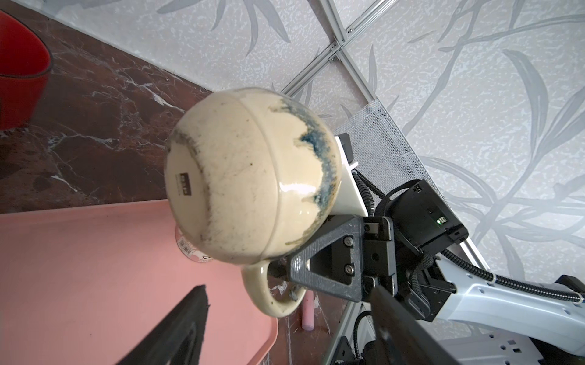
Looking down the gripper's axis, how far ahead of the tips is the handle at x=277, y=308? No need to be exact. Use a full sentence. In the pointing direction, the distance still to close between the jaws and the handle at x=277, y=308 is 2 centimetres.
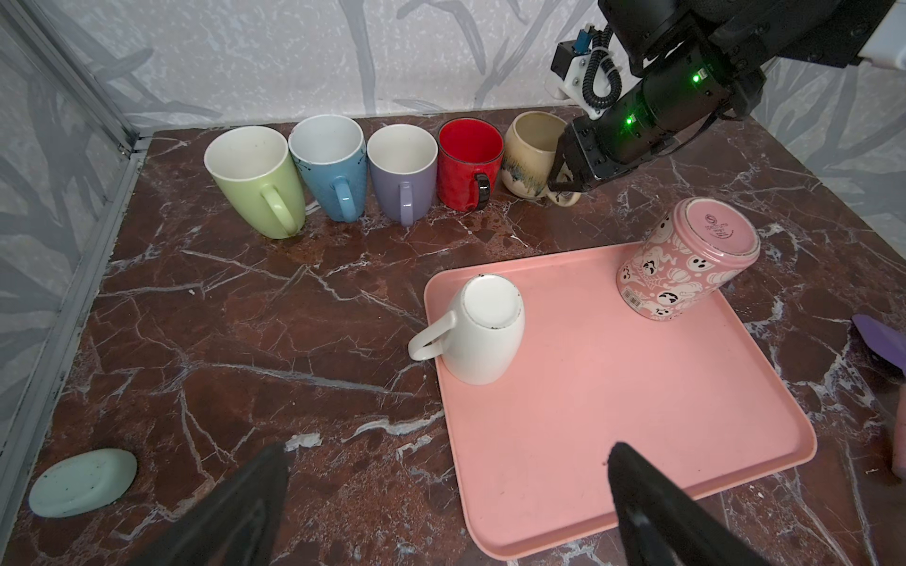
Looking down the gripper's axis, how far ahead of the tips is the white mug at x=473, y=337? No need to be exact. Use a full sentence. In the pointing direction, the distance still to close between the jaws and the white mug at x=473, y=337 is 16 centimetres.
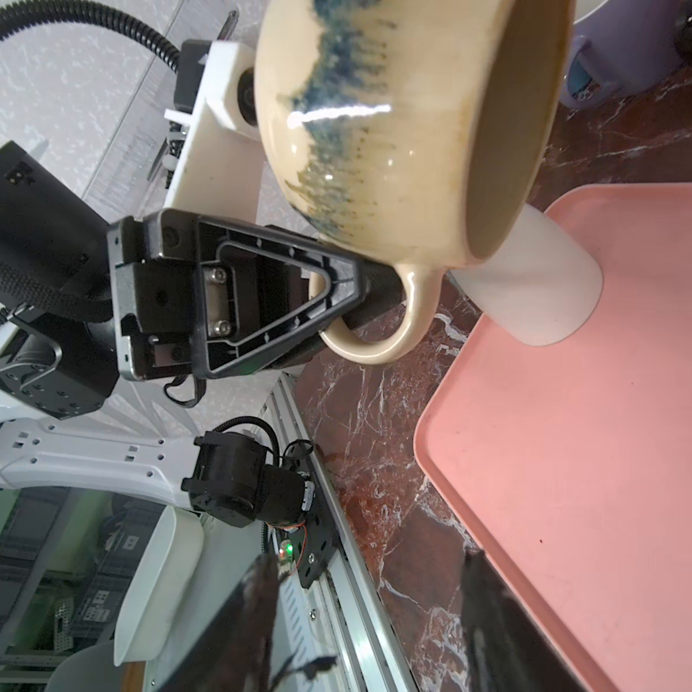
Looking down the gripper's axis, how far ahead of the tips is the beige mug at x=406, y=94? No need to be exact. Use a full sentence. In the pointing direction, the distance still to close between the jaws and the beige mug at x=406, y=94 is 5 centimetres.
